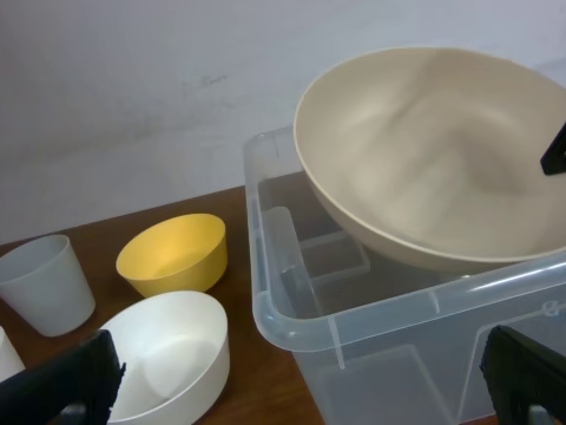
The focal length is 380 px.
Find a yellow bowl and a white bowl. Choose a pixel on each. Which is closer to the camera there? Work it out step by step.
Yellow bowl: pixel (175, 257), depth ~ 44.6 cm
White bowl: pixel (428, 123), depth ~ 31.3 cm
Depths: 31.3 < 44.6
Closer: white bowl
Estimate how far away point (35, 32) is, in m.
0.51
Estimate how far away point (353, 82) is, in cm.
29.4
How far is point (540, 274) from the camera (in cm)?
16.3
